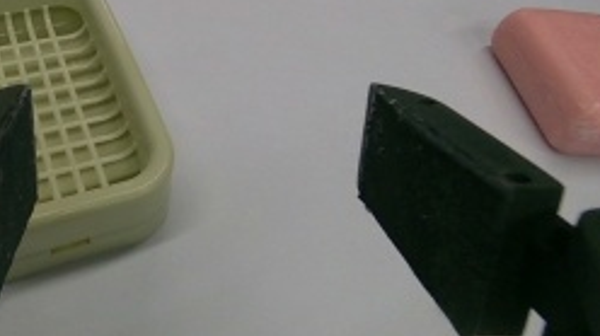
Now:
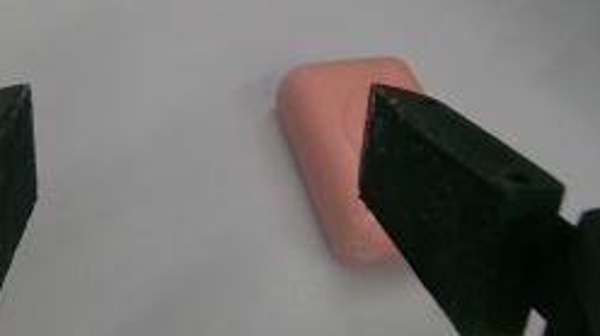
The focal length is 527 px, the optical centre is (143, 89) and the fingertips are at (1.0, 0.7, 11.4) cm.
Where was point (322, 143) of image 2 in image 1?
[551, 62]
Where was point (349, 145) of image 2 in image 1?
[573, 63]
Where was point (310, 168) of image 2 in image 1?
[534, 80]
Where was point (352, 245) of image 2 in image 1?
[577, 125]
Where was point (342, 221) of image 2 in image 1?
[568, 108]
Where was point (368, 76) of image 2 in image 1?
[583, 24]
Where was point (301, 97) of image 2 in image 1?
[526, 31]
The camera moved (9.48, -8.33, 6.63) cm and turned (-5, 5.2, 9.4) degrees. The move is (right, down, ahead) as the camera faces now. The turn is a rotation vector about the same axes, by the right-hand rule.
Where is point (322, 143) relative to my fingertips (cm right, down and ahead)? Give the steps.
Same point in image 1: (551, 62)
Lens distortion: small
Without the rotation = (551, 62) rotated by (5, -5.2, -9.4) degrees = (471, -41)
Disparity in y = -41 - 143 = -184 px
Pixels from centre = -41 - 89 = -130 px
Depth = (focal length * move down - pixels from centre * move ahead) / disparity = (527 * (-8.33) - (-130) * 6.63) / (-184) = (-4389.91 - (-861.9)) / (-184) = -3528.01 / (-184) = 19.2 cm
Right of the camera = (x - centre x) * depth / focal length = (322 - 143) * 19.2 / 527 = 6.5 cm
Down from the camera = (y - centre y) * depth / focal length = (143 - 89) * 19.2 / 527 = 2.0 cm
From the fingertips = (right, down, depth) - fingertips = (6.5, 2.0, 19.2) - (1.0, 0.7, 11.4) = (5.5, 1.3, 7.8) cm
Between the fingers? no
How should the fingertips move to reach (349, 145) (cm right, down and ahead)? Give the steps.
Same point in image 1: (573, 63)
Lens distortion: small
Without the rotation = (573, 63) rotated by (5, -5.2, -9.4) degrees = (491, -43)
Disparity in y = -43 - 145 = -188 px
Pixels from centre = -43 - 89 = -132 px
Depth = (focal length * move down - pixels from centre * move ahead) / disparity = (527 * (-8.33) - (-132) * 6.63) / (-188) = (-4389.91 - (-875.16)) / (-188) = -3514.75 / (-188) = 18.7 cm
Right of the camera = (x - centre x) * depth / focal length = (349 - 143) * 18.7 / 527 = 7.3 cm
Down from the camera = (y - centre y) * depth / focal length = (145 - 89) * 18.7 / 527 = 2.0 cm
From the fingertips = (right, down, depth) - fingertips = (7.3, 2.0, 18.7) - (1.0, 0.7, 11.4) = (6.3, 1.3, 7.3) cm
Between the fingers? no
